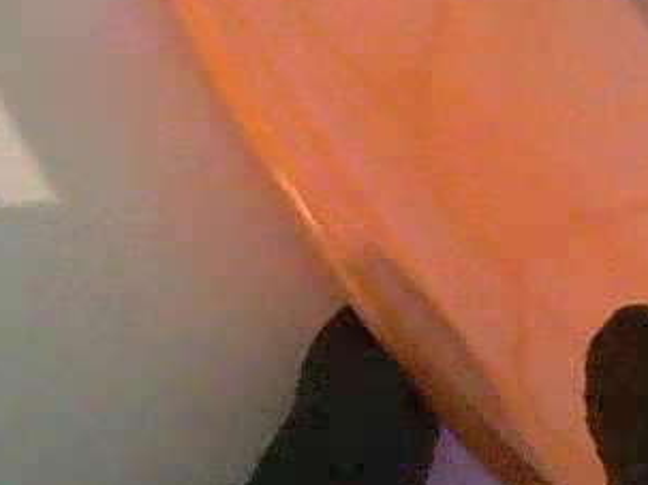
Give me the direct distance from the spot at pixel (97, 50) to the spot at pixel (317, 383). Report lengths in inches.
2 inches.
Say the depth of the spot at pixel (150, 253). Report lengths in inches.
4 inches.
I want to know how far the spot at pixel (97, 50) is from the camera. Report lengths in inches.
4 inches.
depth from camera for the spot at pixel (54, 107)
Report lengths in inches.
4 inches.
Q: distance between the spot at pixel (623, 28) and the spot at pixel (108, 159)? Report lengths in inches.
6 inches.
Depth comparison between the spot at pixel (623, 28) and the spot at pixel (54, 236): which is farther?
The spot at pixel (623, 28).
